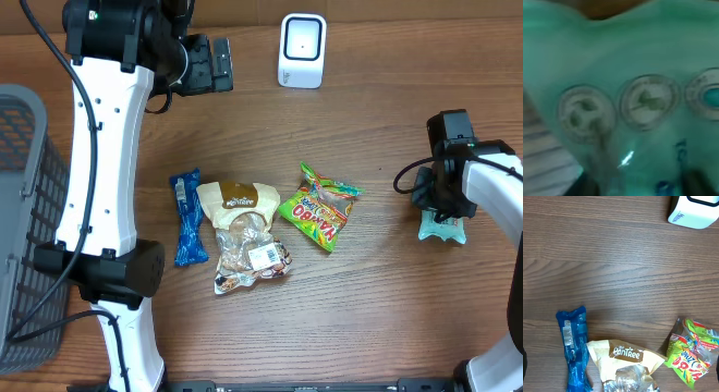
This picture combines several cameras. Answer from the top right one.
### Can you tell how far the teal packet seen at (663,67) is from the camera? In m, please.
0.08 m.

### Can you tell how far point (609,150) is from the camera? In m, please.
0.09 m.

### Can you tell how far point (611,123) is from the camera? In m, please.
0.09 m.

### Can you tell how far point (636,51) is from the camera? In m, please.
0.08 m.

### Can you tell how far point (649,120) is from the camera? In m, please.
0.09 m.

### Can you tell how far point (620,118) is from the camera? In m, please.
0.09 m.

